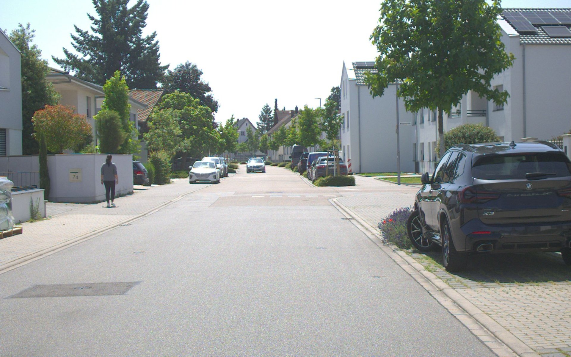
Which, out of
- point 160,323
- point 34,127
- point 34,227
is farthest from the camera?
point 34,127

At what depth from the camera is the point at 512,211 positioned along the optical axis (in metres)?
12.6

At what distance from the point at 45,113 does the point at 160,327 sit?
1441 inches

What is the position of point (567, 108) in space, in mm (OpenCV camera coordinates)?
(15277, -3533, 54893)

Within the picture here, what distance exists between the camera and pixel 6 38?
130ft

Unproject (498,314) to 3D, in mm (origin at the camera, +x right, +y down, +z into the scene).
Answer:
(2124, 1373, 10061)

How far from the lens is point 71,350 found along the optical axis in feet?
27.4

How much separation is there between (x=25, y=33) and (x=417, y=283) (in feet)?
117

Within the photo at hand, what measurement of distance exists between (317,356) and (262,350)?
45 cm

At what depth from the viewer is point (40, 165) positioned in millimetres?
37536

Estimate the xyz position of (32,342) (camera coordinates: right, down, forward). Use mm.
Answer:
(-2178, 1443, 8838)

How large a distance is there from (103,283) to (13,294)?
126cm

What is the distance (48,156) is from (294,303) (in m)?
27.5

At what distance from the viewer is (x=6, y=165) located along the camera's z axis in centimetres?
3788

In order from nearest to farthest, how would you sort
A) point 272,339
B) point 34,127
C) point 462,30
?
point 272,339, point 462,30, point 34,127

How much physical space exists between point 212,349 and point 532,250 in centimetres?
553

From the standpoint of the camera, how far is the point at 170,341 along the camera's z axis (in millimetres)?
8765

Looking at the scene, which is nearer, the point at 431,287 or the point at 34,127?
the point at 431,287

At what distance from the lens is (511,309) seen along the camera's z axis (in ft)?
34.0

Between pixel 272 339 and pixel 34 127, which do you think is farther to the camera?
pixel 34 127

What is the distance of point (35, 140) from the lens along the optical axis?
145 feet

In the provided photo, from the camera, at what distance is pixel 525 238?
12.6 meters

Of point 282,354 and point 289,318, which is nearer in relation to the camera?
point 282,354
